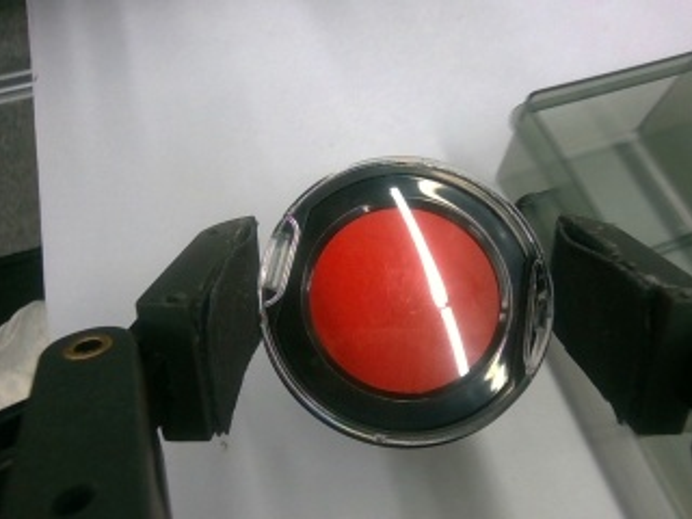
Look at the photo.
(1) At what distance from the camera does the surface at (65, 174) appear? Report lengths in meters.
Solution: 0.179 meters
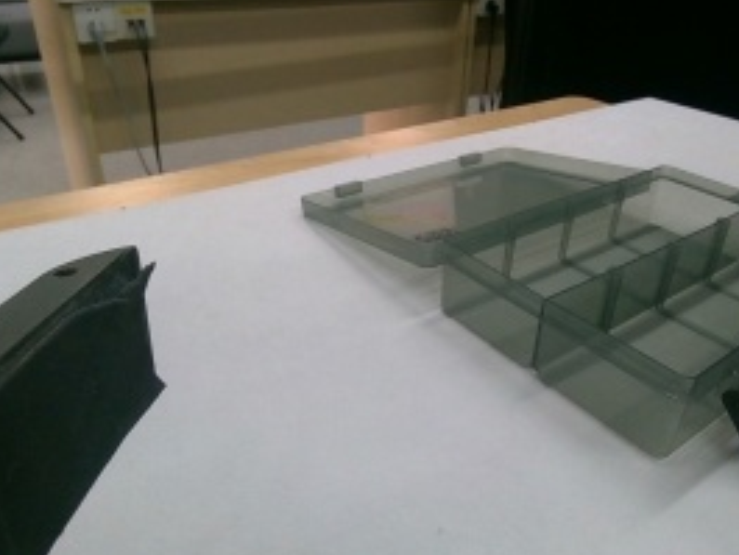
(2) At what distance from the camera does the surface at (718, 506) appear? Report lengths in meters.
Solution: 0.211 meters
